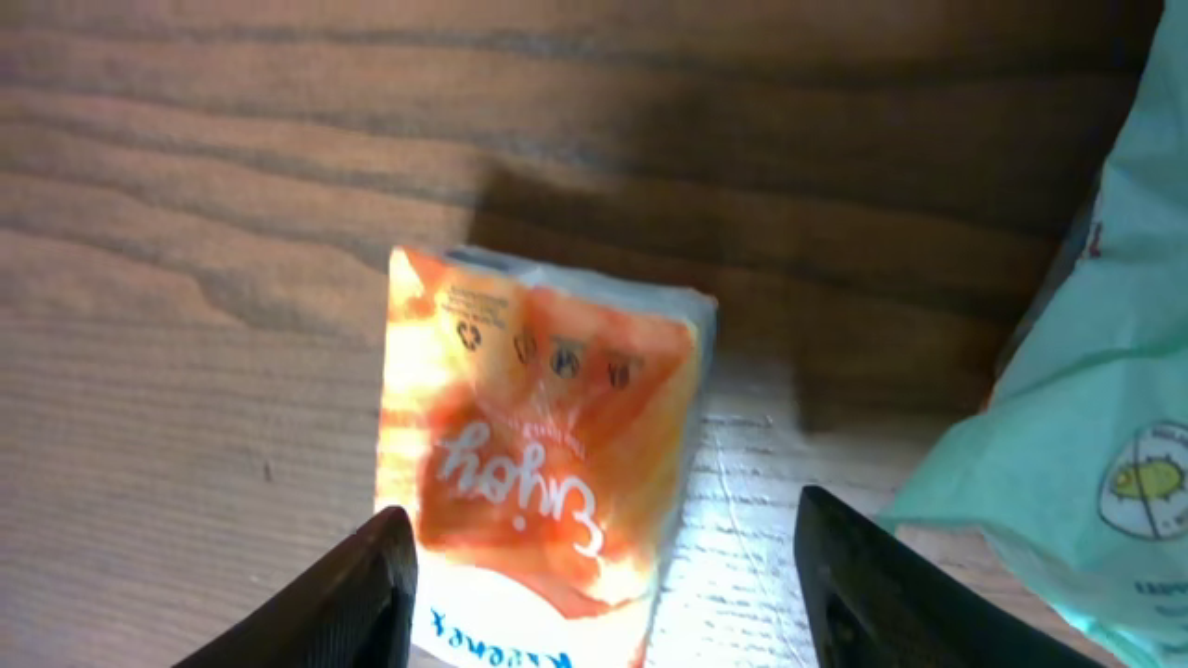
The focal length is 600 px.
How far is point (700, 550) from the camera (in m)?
0.12
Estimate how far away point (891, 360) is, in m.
0.11
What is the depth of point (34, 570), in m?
0.18
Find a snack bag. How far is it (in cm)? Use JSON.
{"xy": [546, 360], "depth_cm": 9.2}
